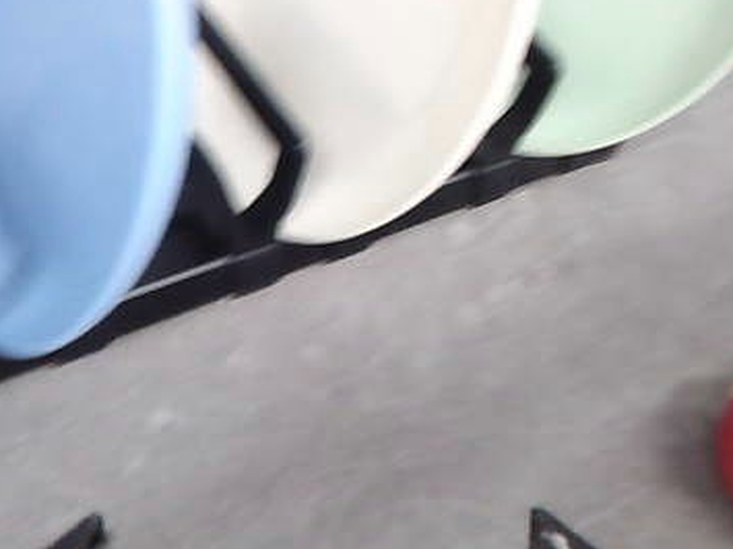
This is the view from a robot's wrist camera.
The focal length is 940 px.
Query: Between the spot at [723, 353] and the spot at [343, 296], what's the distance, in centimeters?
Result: Around 18.7 cm.
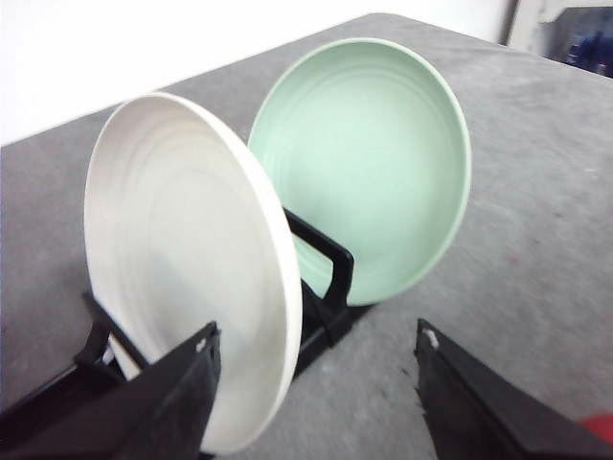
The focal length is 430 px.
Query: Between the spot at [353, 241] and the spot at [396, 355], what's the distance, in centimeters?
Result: Around 9.3 cm.
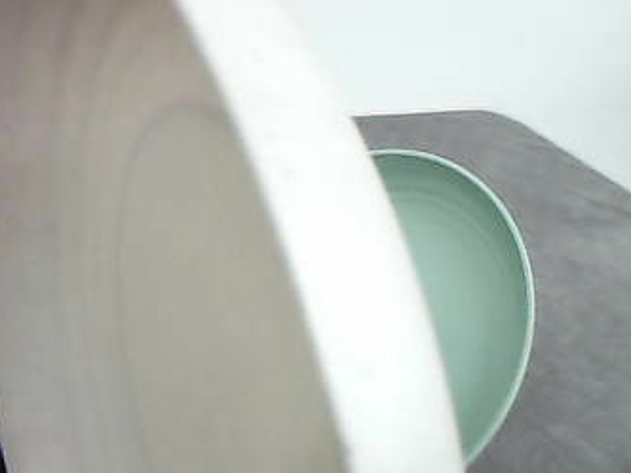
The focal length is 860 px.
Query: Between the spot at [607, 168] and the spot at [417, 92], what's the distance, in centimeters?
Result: Around 48.8 cm.
